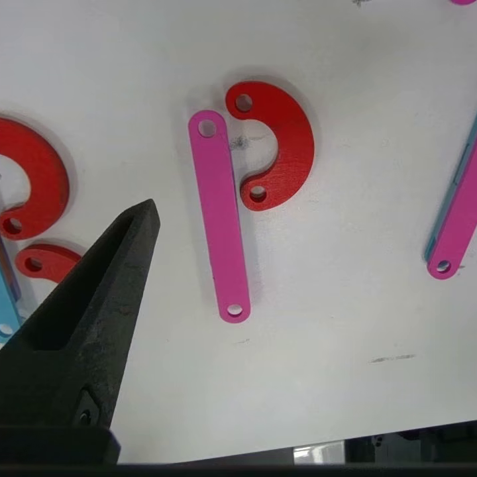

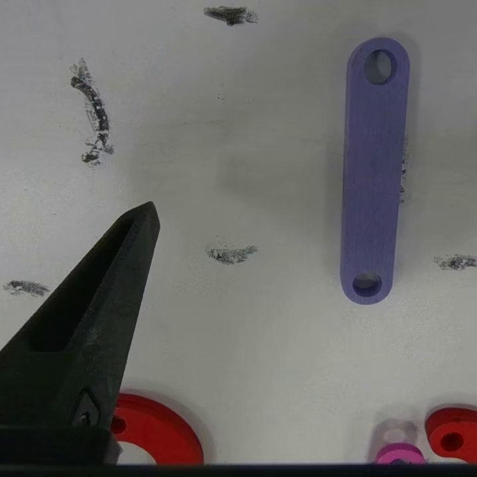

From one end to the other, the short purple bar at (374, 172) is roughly 8.8 cm.
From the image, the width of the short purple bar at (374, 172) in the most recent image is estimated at 2.0 cm.
